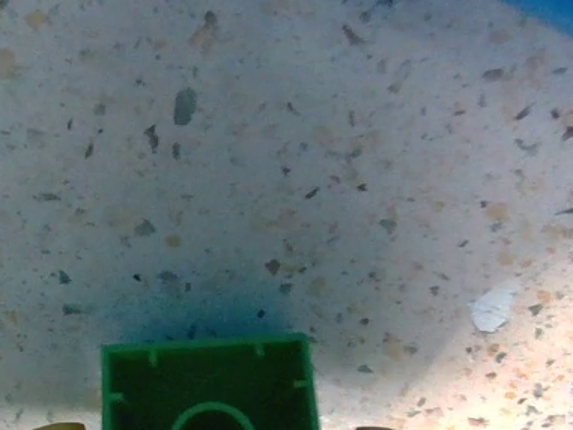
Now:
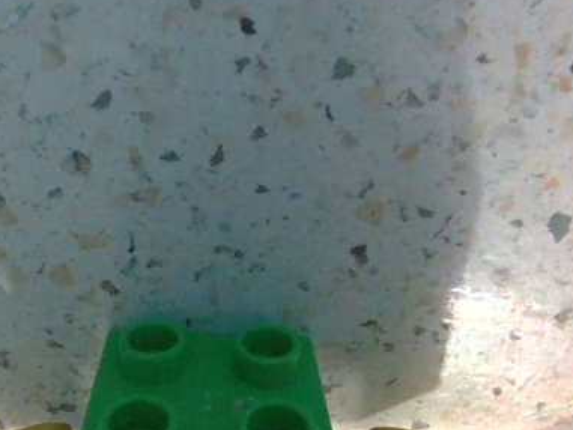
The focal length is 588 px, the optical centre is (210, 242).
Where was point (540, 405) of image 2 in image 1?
out of view
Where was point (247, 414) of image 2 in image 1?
moved
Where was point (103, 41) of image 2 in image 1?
out of view
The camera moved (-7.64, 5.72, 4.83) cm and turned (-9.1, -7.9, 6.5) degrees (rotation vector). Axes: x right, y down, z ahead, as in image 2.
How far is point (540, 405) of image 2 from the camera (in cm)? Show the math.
Same point in image 1: out of view, so can't triangulate
Depth ≈ 9.6 cm
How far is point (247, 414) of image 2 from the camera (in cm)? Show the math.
Same point in image 1: it moved, so can't triangulate
Depth ≈ 6.9 cm
